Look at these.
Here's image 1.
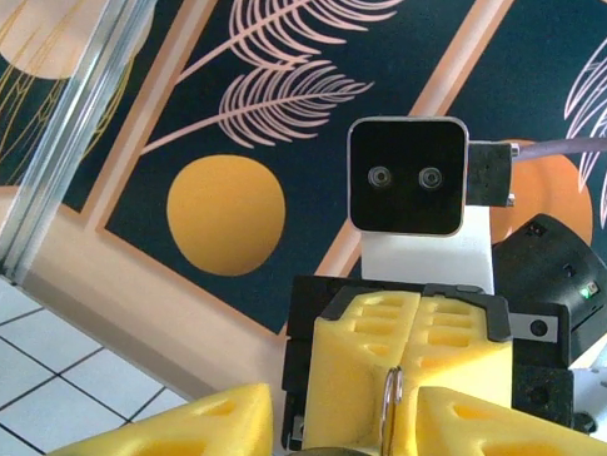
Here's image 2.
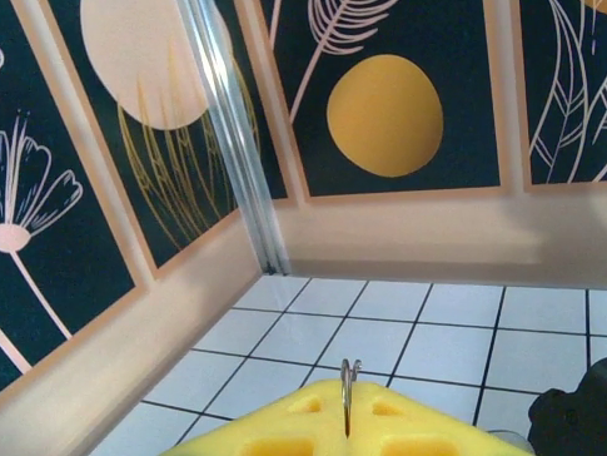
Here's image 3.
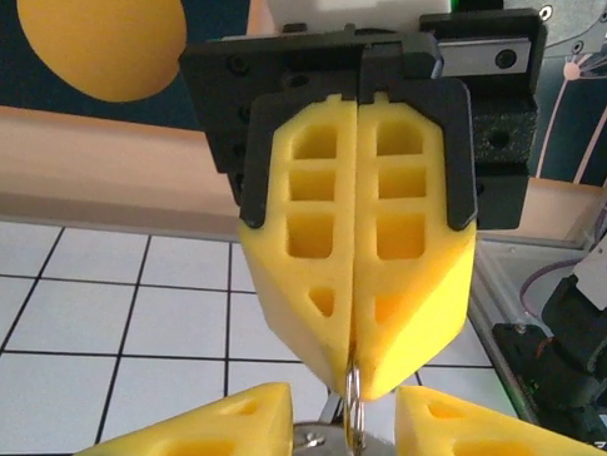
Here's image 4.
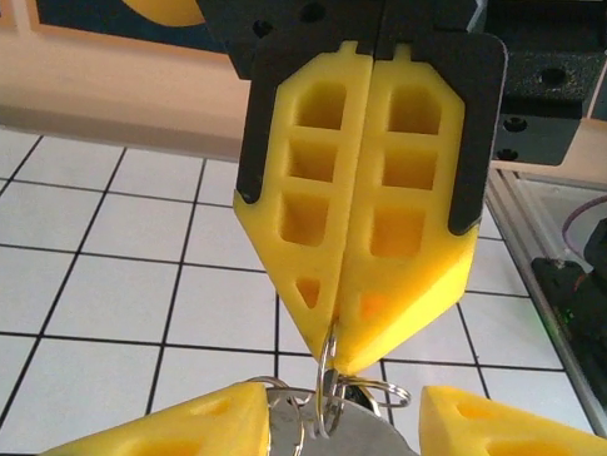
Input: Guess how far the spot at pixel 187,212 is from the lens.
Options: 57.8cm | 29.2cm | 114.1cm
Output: 57.8cm
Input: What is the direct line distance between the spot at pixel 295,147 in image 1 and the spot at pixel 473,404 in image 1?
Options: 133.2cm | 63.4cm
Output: 63.4cm
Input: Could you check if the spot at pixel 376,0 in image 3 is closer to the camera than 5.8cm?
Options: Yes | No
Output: No
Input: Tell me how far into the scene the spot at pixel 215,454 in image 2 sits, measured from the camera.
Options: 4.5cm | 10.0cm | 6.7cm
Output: 6.7cm
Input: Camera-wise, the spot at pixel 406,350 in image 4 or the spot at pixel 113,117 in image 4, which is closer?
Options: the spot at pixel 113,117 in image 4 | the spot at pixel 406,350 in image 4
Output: the spot at pixel 406,350 in image 4
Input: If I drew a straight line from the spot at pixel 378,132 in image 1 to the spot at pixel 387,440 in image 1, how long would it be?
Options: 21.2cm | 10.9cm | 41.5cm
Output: 10.9cm
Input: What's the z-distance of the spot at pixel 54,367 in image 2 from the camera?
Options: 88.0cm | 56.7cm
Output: 56.7cm
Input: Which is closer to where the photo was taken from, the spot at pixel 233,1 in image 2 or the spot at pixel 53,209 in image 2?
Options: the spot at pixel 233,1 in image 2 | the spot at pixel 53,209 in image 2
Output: the spot at pixel 53,209 in image 2
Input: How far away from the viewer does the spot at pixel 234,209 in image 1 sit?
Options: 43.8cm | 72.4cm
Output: 72.4cm
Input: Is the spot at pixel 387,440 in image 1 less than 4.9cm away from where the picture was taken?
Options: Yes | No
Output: No
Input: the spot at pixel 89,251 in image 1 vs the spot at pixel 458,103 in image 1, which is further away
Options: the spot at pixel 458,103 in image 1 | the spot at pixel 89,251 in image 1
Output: the spot at pixel 89,251 in image 1
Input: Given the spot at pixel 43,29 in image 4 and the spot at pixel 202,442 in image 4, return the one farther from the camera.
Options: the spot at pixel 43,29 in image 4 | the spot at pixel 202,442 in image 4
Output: the spot at pixel 43,29 in image 4
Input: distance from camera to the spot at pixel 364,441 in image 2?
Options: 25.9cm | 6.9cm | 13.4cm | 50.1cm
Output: 6.9cm
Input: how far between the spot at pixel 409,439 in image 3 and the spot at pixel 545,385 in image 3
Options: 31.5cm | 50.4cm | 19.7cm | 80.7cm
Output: 50.4cm
